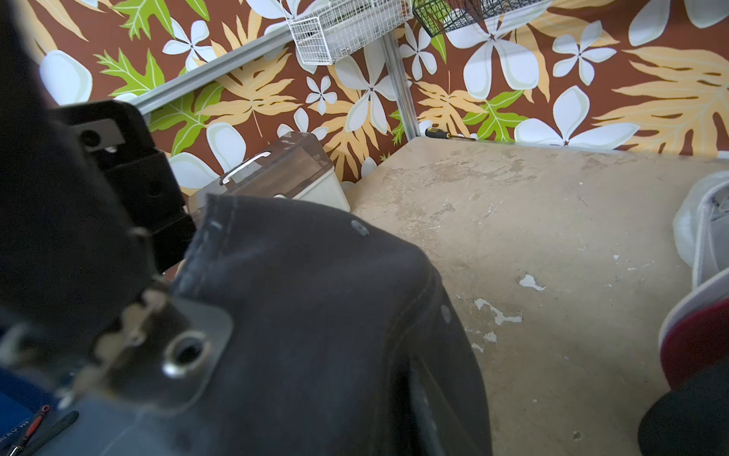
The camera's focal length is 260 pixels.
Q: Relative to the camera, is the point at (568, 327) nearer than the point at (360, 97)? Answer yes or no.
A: yes
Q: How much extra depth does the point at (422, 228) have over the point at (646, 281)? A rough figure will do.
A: 227 millimetres
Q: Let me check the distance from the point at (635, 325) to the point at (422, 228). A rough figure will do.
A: 325 millimetres
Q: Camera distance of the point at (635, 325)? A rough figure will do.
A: 284 millimetres
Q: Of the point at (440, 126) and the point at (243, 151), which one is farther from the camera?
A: the point at (440, 126)
